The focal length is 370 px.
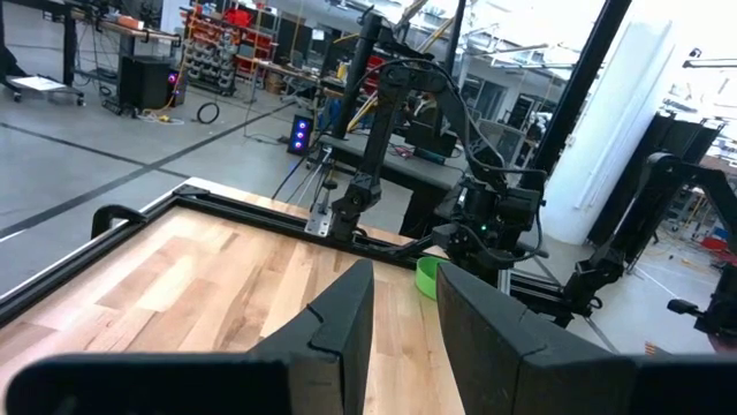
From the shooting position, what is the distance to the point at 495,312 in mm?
73

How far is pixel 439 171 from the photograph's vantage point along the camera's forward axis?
2.617ft

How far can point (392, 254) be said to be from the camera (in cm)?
59.2

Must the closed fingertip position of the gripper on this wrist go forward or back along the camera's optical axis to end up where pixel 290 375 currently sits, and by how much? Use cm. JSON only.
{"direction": "back", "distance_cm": 7.4}

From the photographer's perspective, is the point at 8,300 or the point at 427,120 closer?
the point at 8,300

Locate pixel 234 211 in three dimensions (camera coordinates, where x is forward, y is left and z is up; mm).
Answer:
(544, 201, -1)

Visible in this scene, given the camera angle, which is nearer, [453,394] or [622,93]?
[453,394]

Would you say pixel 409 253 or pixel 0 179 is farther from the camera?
pixel 0 179

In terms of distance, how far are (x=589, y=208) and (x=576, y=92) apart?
2395 mm

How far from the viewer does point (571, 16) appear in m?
1.373

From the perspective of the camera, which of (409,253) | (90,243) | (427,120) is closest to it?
(90,243)

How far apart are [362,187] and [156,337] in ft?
1.070

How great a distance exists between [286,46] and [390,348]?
130.5cm

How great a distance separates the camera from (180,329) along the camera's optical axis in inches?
14.53

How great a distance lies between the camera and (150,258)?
1.424 ft

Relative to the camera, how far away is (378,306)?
1.672 feet

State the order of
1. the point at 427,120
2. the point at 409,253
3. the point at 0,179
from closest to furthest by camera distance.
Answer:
the point at 409,253
the point at 427,120
the point at 0,179

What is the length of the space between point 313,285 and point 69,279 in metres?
0.259

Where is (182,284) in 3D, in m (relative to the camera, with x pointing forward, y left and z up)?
(0.418, 0.214, -0.082)

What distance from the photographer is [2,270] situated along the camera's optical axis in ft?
3.351

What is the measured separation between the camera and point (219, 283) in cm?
43.8

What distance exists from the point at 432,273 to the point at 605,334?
1396 mm

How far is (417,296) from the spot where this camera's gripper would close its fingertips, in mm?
465

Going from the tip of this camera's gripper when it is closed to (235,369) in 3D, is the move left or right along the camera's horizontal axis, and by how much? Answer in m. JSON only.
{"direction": "left", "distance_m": 0.023}

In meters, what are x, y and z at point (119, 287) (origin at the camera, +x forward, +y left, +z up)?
(0.386, 0.264, -0.080)

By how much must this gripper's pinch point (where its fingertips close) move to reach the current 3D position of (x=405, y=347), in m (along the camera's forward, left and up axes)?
(0.351, -0.032, -0.149)

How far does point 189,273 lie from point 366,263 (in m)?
0.396
